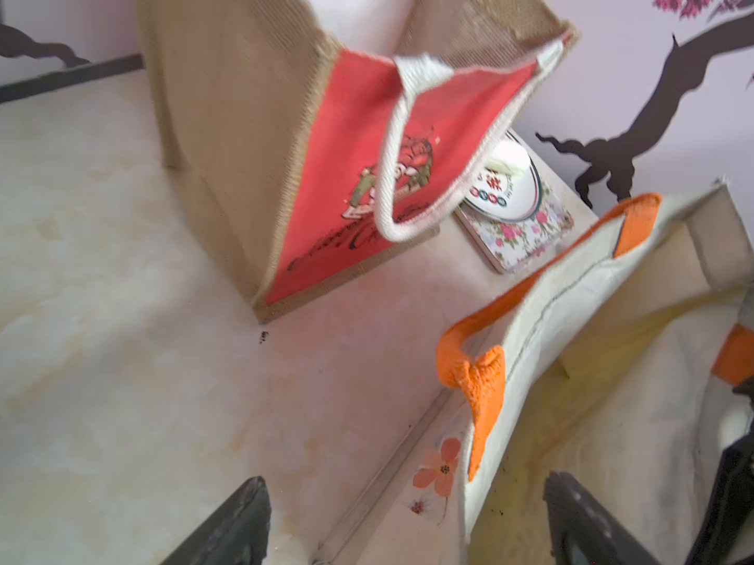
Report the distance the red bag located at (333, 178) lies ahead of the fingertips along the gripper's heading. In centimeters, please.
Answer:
16.9 cm
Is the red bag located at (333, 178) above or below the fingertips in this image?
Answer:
above
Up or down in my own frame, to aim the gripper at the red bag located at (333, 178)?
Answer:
up
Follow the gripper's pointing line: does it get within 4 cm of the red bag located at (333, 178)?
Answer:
no
